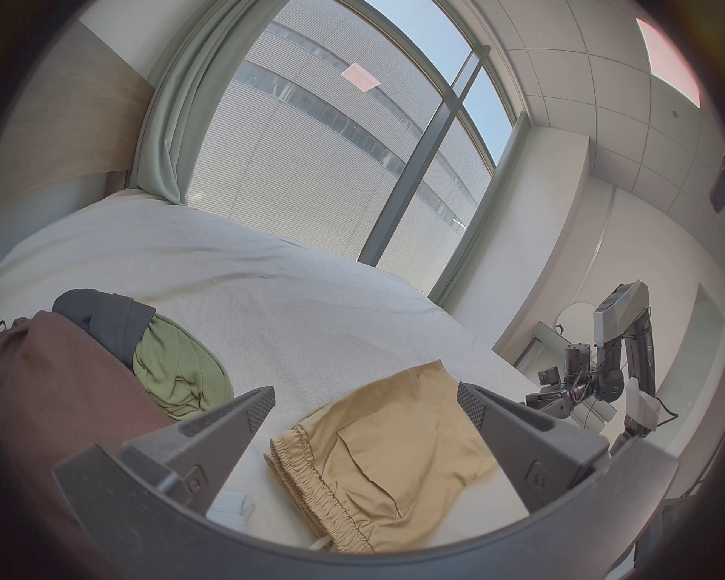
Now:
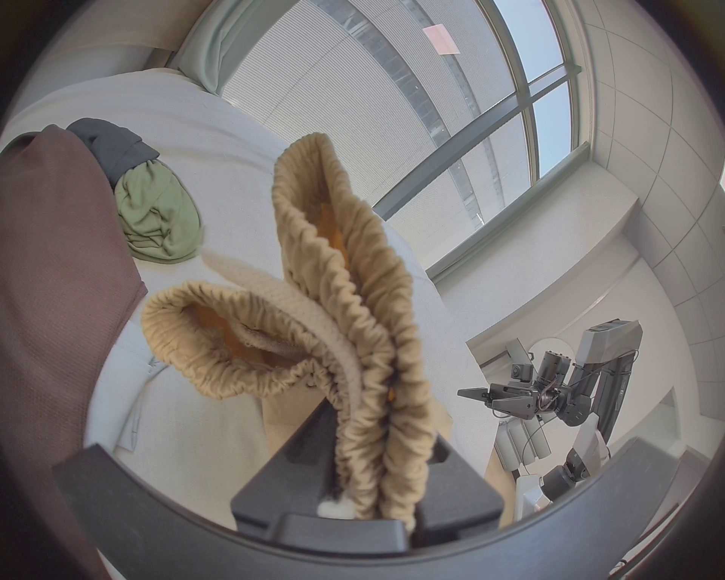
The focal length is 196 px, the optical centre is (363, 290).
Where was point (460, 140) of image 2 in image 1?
[415, 163]
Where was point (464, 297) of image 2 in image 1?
[474, 304]
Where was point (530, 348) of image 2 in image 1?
[556, 323]
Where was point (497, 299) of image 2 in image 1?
[505, 292]
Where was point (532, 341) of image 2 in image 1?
[555, 316]
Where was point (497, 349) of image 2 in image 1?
[525, 339]
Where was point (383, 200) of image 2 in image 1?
[367, 244]
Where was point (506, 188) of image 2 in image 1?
[470, 186]
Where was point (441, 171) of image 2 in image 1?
[410, 198]
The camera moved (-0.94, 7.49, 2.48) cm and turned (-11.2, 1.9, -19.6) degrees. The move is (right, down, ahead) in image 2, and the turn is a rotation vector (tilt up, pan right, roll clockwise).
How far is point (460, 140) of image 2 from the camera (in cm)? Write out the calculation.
In image 1: (415, 163)
Lens distortion: too large to triangulate
Depth by eye ≈ 110.8 cm
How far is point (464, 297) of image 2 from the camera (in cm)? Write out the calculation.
In image 1: (474, 304)
Lens distortion: too large to triangulate
Depth by eye ≈ 192.7 cm
